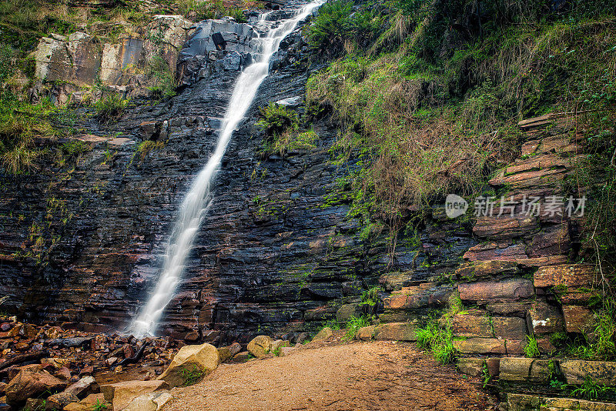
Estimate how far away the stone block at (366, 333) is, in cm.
512.9
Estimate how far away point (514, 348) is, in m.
3.592
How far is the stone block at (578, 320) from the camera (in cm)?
333.0
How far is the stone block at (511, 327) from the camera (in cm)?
378.5
